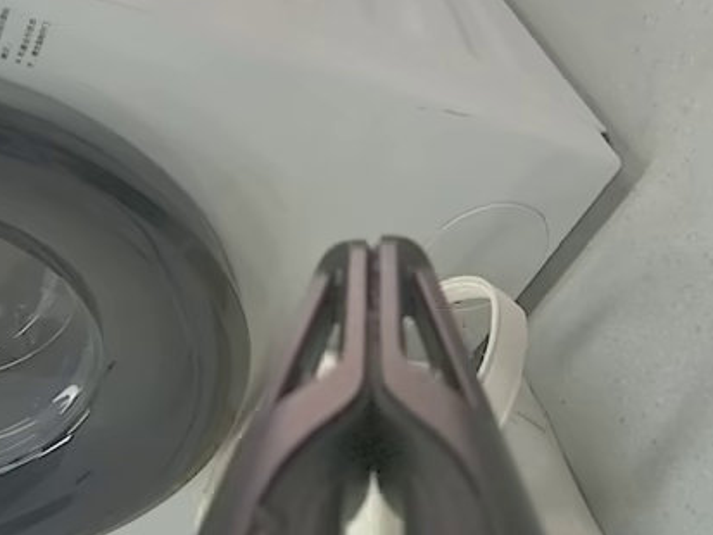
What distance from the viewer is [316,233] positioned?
23.39 inches

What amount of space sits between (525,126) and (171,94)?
0.812 feet

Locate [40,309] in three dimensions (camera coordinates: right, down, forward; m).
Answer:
(-0.230, 0.030, 0.629)

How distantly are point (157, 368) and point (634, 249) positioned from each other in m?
0.363

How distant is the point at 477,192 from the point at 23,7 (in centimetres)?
33.0

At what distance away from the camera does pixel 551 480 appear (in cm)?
60.6

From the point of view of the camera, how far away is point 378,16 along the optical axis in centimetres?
58.8

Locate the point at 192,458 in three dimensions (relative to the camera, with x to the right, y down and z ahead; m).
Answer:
(-0.126, 0.144, 0.676)

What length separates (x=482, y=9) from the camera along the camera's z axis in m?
0.728

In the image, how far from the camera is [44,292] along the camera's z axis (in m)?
0.619

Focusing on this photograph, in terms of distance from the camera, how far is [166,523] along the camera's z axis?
2.671 ft

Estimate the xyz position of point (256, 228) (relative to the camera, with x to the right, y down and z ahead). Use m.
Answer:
(-0.069, -0.026, 0.578)

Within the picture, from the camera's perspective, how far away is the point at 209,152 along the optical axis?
52.2 cm

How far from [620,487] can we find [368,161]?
29.8cm

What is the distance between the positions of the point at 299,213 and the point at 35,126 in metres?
0.190

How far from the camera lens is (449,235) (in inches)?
25.09

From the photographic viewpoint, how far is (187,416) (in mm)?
642
